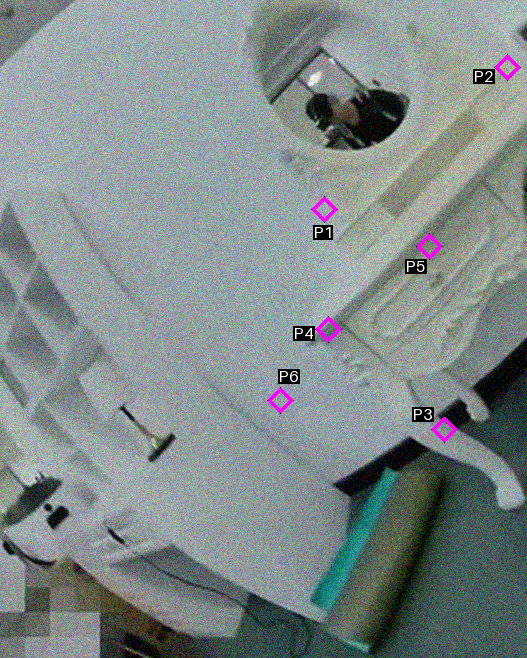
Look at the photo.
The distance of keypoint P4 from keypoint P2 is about 81.4 cm.
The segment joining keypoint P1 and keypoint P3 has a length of 68.1 cm.
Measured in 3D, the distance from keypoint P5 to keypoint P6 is 88.3 cm.
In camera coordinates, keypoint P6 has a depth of 124.3 cm.
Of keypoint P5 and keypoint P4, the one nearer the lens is keypoint P5.
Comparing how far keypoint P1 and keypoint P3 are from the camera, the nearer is keypoint P3.
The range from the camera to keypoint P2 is 43.5 cm.
